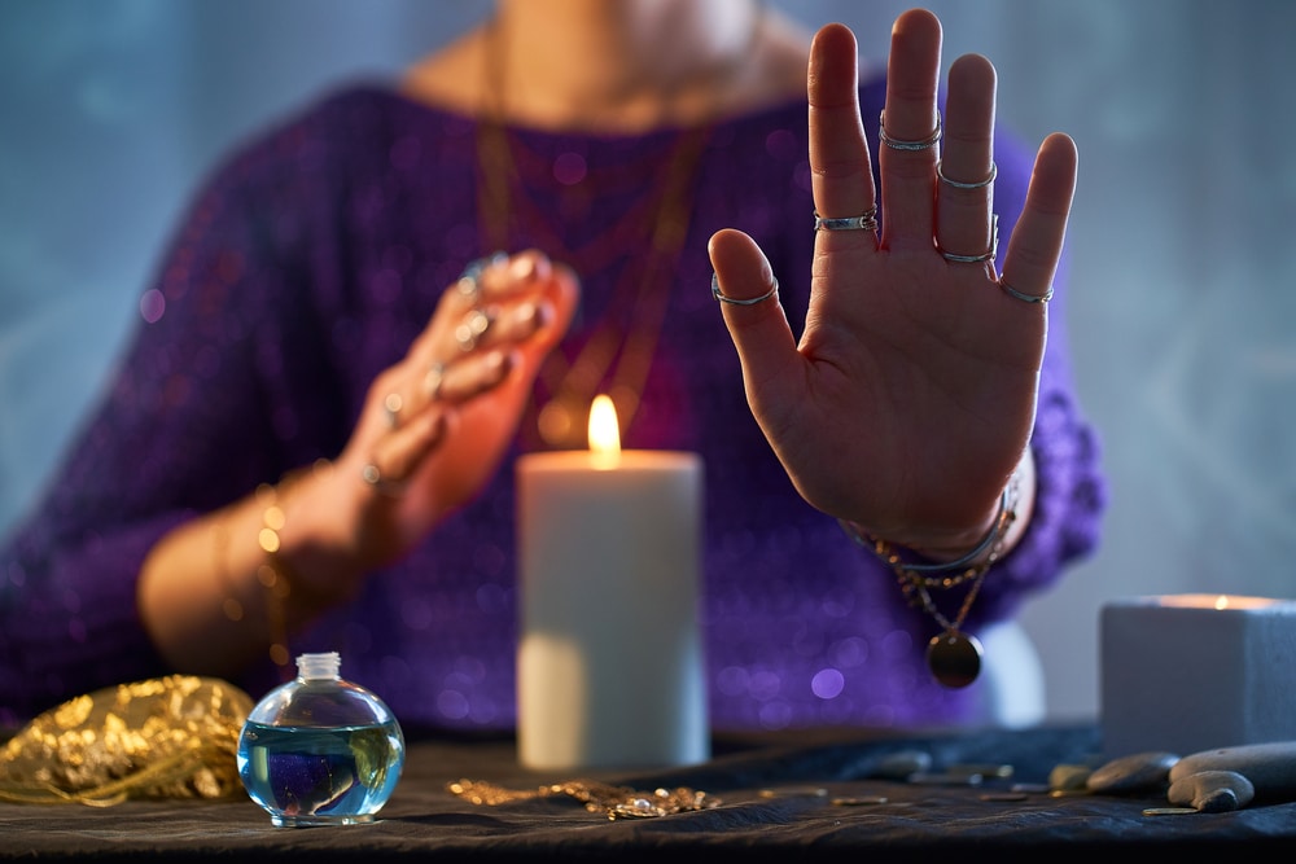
Between the point at 211,468 and the small glass bottle seen at 320,749, how far is it, in cm?
61.8 centimeters
Depth-wise, the small glass bottle seen at 320,749 or the lit candle seen at 611,606: which comes first?
the small glass bottle
Let me know the depth of the grey pebble seen at 1133,772. [cm]
80.6 centimeters
Compute the depth of the point at 887,340 in camera coordinates. [cm]
84.7 centimeters
